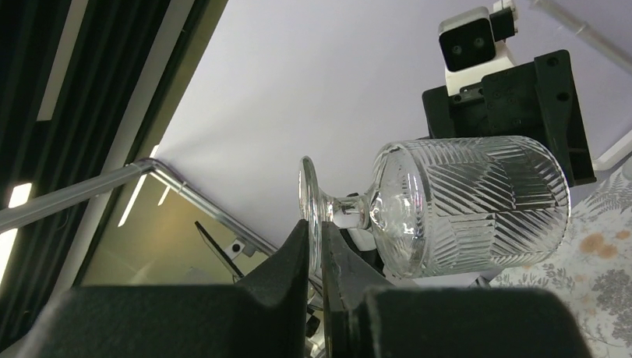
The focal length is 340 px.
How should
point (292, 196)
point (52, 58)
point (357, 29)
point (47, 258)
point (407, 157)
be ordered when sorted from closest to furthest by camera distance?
point (407, 157) < point (357, 29) < point (292, 196) < point (52, 58) < point (47, 258)

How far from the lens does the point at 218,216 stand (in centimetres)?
95.9

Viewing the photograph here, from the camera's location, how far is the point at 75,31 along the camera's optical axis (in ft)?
6.05

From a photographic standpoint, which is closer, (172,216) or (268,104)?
(268,104)

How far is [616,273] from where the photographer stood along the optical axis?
0.55 m

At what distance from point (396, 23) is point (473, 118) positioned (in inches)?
20.71

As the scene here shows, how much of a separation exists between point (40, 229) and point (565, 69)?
340.9 centimetres

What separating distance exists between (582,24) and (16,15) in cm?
215.0

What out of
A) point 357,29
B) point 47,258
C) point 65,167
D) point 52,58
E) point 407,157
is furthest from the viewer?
point 47,258

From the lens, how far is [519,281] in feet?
2.41

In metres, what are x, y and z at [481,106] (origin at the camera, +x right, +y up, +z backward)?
(0.145, 0.063, -0.293)

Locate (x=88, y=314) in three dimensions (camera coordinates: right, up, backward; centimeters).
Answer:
(-2.2, -1.3, -3.2)

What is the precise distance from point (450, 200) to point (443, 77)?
68.8 cm

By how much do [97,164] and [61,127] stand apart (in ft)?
1.88

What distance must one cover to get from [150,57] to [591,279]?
8.929 ft

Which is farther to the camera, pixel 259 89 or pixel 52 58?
pixel 52 58

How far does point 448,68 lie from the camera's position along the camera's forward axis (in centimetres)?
30.9

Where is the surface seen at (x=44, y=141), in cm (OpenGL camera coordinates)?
(-170.6, 23.5, -210.3)

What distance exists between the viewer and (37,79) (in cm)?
182.0

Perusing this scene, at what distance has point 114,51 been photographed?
2.15 metres

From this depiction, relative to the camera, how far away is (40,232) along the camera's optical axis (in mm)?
2661

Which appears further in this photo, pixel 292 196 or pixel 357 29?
pixel 292 196

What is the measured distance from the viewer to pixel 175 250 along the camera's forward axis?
3.06 m
